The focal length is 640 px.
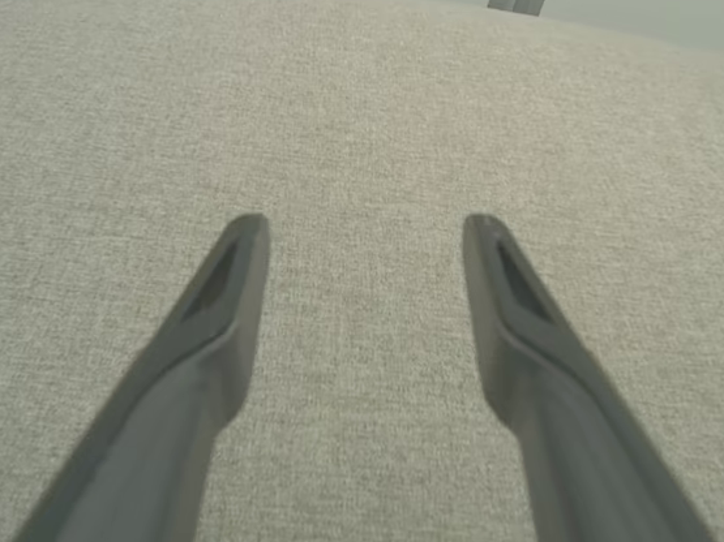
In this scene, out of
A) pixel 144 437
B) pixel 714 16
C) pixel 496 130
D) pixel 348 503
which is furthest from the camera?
pixel 714 16

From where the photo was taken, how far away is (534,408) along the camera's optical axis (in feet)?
0.267

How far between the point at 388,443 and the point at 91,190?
0.451ft

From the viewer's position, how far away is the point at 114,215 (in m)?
0.220

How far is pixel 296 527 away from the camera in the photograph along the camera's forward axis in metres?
0.167

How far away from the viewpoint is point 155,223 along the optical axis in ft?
0.726

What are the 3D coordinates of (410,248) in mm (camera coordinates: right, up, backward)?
(18, 9, -232)

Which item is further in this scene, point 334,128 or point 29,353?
point 334,128

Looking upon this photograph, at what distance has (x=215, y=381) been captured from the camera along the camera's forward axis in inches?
3.21

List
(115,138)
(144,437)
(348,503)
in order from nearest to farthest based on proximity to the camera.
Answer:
(144,437)
(348,503)
(115,138)

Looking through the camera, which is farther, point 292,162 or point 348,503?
point 292,162

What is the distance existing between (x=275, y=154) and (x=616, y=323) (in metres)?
0.143

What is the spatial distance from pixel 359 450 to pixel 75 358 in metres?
0.085

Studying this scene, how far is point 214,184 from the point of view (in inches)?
9.39

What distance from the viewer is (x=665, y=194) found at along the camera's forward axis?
11.00 inches

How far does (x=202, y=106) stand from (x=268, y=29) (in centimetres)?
9.1

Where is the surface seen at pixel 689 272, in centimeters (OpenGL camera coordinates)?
(12.7, 0.0, -24.7)

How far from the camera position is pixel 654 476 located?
6.9 centimetres

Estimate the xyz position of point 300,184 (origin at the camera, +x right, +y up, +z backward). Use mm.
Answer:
(-23, 35, -246)

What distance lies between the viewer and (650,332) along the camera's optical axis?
224mm

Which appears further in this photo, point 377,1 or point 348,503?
point 377,1

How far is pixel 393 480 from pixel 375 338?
0.146 feet

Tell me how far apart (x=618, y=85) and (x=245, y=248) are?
12.76 inches
